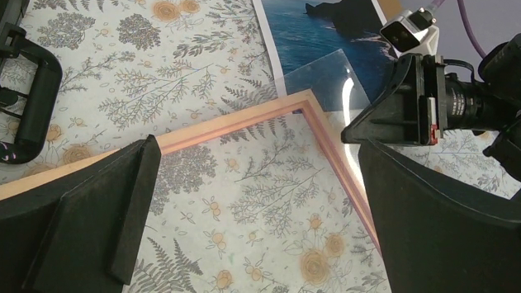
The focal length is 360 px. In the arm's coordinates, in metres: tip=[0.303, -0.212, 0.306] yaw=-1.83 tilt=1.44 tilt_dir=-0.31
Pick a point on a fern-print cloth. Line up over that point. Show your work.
Fern-print cloth: pixel (141, 16)
Where the gripper would land: (158, 248)
Offset right in the picture ≈ -0.075 m
Offset up in the picture ≈ 0.309 m
Picture right, in the arm's axes = (cos(yaw), sin(yaw)) = (cos(-1.83), sin(-1.83)) = (-0.256, -0.967)
Picture up, in the arm's axes = (-sin(yaw), cos(yaw)) = (0.967, -0.256)
Move = offset right × picture right + offset up × picture up = -0.075 × (-0.256, -0.967) + 0.309 × (0.967, -0.256) = (0.318, -0.007) m
Goal = tip + move = (0.303, -0.212) + (0.318, -0.007) = (0.621, -0.219) m
Length of the move = √(0.318² + (-0.007)²) = 0.318 m
Already lined up (within 0.02 m)? 0.318 ≥ 0.02, so no
